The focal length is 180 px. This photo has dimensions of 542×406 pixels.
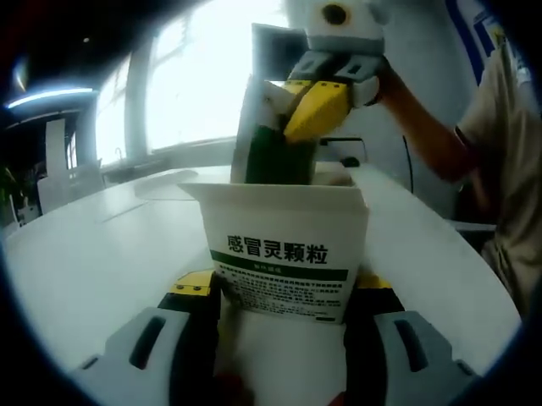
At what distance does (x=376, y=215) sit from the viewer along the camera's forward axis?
0.807ft

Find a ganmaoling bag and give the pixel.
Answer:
(271, 139)

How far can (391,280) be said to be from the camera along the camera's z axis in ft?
0.399

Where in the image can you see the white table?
(93,254)

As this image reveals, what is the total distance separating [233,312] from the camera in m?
0.110

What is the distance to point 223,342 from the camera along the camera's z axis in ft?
0.276

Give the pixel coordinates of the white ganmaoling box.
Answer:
(284, 246)
